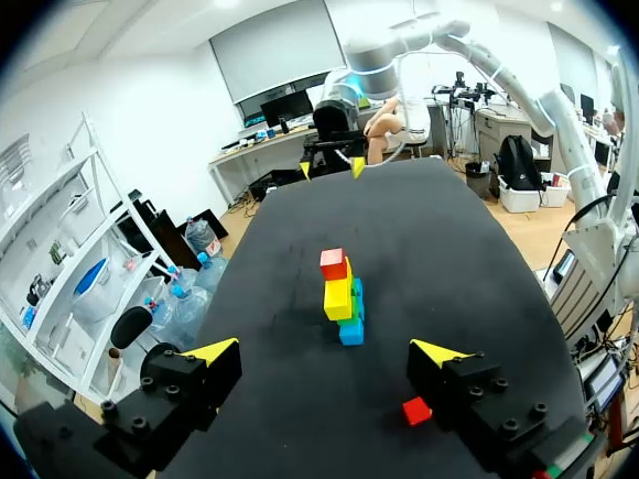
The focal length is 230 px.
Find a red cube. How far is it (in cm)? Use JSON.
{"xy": [332, 263], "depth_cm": 29.9}
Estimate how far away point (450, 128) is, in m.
2.133
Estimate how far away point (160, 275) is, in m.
1.563
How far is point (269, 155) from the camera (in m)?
3.207
